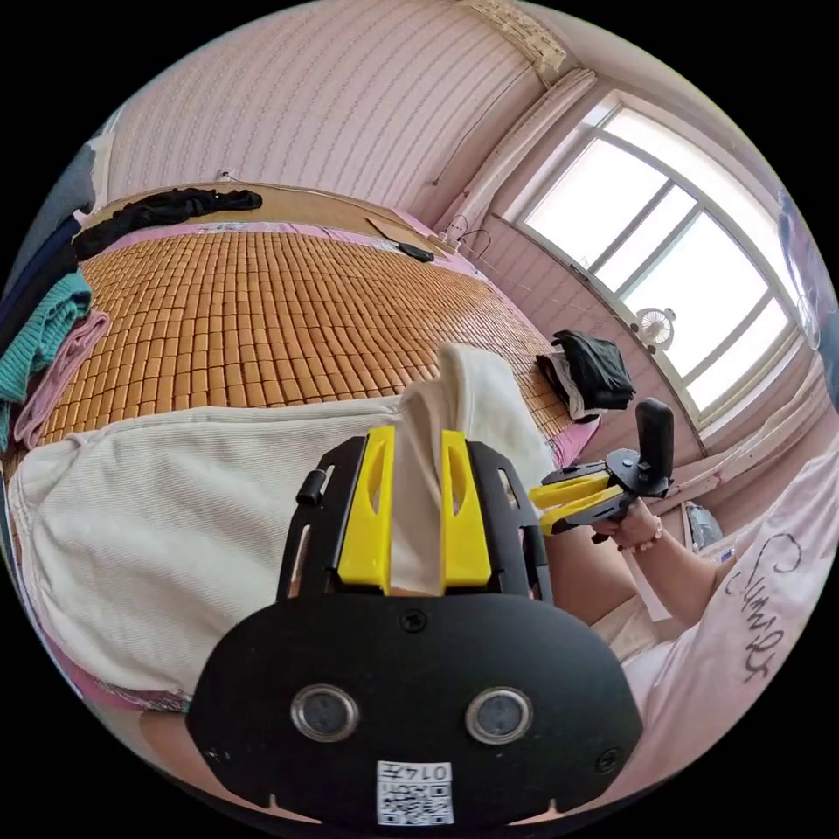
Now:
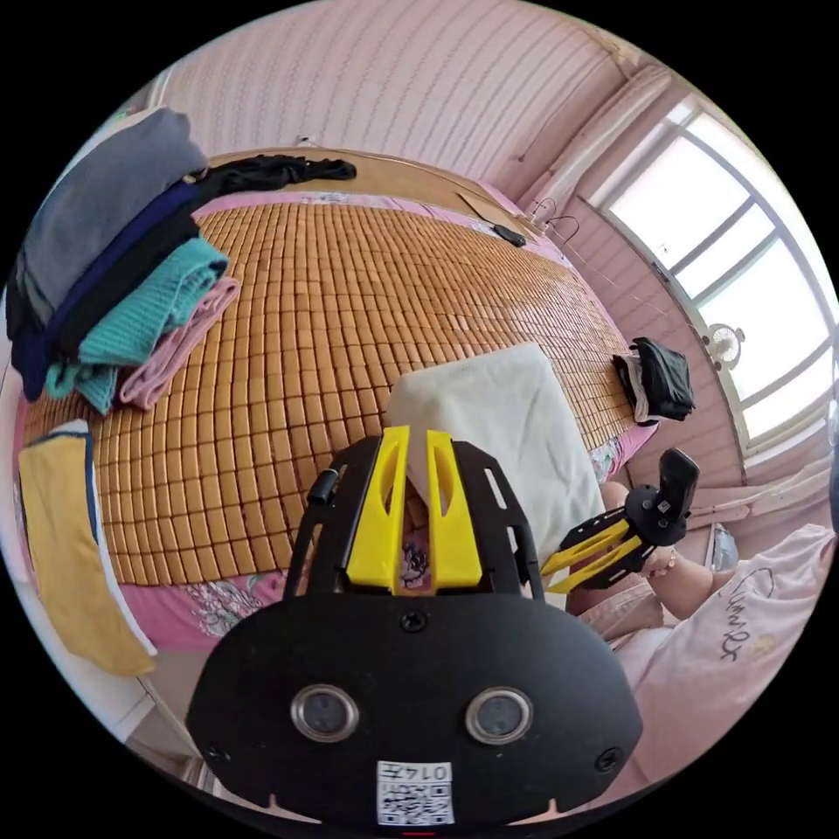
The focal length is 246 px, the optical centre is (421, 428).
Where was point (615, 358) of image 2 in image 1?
[539, 358]
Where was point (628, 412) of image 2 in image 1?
[562, 410]
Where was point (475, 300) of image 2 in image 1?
[361, 310]
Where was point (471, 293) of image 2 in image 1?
[357, 304]
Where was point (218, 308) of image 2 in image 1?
[88, 343]
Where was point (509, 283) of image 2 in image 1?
[409, 294]
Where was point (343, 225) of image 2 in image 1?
[228, 250]
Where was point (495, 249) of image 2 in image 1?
[396, 264]
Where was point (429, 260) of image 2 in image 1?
[311, 276]
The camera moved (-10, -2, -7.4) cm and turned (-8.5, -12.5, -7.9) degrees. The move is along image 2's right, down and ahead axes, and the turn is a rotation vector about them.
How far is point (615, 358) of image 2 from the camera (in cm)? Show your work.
Match in image 1: (539, 358)
Lens distortion: too large to triangulate
Depth ≈ 64.7 cm
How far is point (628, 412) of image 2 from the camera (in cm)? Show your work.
Match in image 1: (562, 410)
Lens distortion: too large to triangulate
Depth ≈ 59.1 cm
